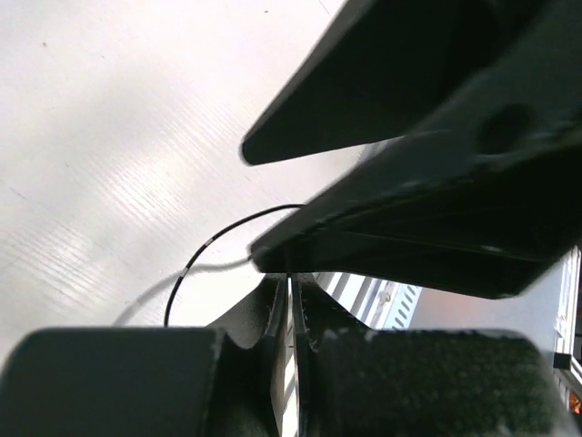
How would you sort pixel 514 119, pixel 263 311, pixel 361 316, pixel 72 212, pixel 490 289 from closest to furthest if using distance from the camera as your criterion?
pixel 514 119 → pixel 263 311 → pixel 490 289 → pixel 72 212 → pixel 361 316

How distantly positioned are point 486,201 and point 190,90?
0.917 feet

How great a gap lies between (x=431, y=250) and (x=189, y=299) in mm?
214

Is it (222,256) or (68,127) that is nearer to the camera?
(68,127)

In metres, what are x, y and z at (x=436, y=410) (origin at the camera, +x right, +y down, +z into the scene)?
(0.012, 0.015, 0.029)

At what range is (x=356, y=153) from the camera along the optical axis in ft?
1.371

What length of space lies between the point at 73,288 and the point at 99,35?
18.7 cm

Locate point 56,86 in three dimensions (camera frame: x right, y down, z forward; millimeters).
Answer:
(-162, -94, 242)

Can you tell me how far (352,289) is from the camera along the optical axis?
1.239ft

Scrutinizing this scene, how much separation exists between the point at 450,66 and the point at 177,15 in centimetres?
27.7

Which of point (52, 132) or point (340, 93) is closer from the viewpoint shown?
point (340, 93)

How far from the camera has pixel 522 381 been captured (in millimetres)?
31

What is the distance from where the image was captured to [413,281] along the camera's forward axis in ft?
0.370

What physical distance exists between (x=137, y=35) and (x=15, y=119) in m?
0.114

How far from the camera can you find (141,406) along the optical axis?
0.030m

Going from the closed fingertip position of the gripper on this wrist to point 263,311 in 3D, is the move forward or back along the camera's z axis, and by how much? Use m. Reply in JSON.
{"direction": "back", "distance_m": 0.061}

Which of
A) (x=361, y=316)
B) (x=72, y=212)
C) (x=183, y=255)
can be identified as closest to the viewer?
(x=72, y=212)

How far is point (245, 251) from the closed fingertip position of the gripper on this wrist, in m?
0.164

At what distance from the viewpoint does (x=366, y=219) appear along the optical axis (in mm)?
88

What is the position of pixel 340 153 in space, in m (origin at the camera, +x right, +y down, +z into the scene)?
(0.053, -0.079, 0.400)

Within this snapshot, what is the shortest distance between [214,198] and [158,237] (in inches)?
2.24

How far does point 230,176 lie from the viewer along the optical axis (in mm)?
312

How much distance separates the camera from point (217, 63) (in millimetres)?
323

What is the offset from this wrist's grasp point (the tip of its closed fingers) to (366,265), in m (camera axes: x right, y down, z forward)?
(0.024, -0.005, -0.040)

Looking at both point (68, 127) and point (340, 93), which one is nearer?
point (340, 93)

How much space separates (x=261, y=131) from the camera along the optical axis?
0.130m

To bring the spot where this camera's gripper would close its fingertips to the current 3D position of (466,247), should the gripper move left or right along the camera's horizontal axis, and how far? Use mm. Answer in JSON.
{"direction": "right", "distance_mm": 47}
